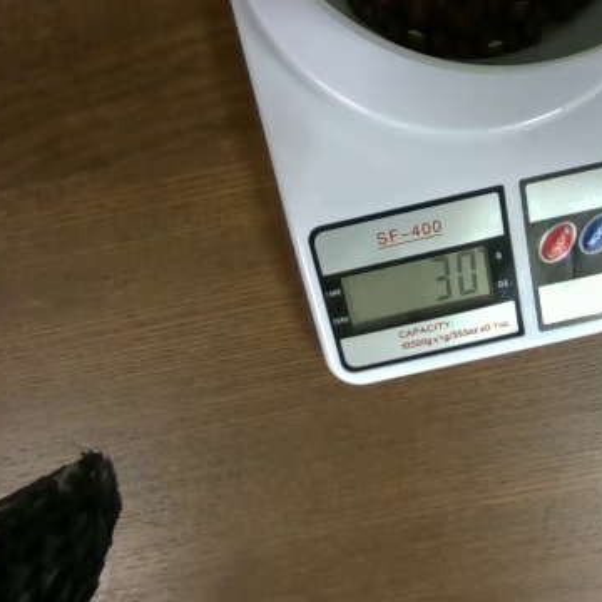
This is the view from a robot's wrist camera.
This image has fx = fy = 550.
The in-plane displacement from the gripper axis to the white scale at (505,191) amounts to 42 millimeters to the right and 25 millimeters up.
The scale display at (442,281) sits 109 millimeters from the gripper's fingertips.
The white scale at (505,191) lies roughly 121 millimeters from the fingertips.
